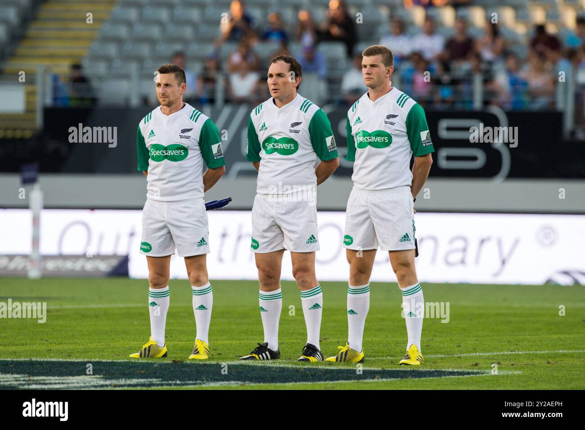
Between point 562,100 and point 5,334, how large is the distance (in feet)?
35.9

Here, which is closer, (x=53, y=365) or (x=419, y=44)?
(x=53, y=365)

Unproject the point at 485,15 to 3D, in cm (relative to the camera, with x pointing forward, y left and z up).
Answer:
(2077, -421, 437)

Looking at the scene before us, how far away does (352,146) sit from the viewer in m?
7.78

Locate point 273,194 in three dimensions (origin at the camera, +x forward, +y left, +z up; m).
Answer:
(7.62, 0.15, 0.16)

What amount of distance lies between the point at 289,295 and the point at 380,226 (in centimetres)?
642

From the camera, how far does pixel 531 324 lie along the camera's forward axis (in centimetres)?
1073

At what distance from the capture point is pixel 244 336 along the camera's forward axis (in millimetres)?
9508

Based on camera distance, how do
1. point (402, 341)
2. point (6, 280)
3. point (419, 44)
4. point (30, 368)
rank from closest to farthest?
1. point (30, 368)
2. point (402, 341)
3. point (6, 280)
4. point (419, 44)

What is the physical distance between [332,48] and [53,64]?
687 cm

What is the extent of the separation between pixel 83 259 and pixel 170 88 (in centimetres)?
892

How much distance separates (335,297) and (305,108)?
6159 millimetres

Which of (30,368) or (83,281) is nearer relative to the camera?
(30,368)

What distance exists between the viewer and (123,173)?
17.2 m

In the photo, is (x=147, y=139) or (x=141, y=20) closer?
(x=147, y=139)

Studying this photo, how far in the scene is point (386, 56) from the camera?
738 cm

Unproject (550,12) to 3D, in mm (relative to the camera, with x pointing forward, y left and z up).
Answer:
(21359, -5783, 4551)

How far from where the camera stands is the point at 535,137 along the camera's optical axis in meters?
16.5

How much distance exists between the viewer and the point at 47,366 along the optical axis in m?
7.42

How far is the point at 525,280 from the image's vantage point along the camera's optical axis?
602 inches

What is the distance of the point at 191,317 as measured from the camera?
36.4 feet

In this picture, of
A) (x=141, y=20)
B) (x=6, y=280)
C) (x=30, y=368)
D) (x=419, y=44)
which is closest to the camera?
(x=30, y=368)

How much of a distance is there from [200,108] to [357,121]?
32.9 ft
